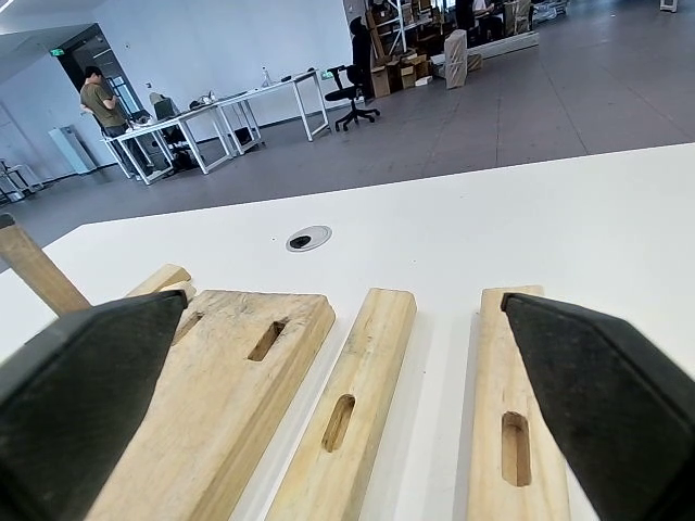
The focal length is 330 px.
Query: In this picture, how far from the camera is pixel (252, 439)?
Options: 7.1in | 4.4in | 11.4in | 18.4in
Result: 7.1in
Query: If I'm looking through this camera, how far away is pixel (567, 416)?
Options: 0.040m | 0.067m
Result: 0.067m
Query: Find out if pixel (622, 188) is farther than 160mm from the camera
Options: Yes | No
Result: Yes
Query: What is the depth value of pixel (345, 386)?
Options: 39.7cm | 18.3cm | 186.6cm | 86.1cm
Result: 18.3cm
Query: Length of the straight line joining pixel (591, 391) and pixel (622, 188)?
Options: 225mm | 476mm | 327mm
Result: 327mm
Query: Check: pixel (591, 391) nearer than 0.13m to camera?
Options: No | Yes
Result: Yes
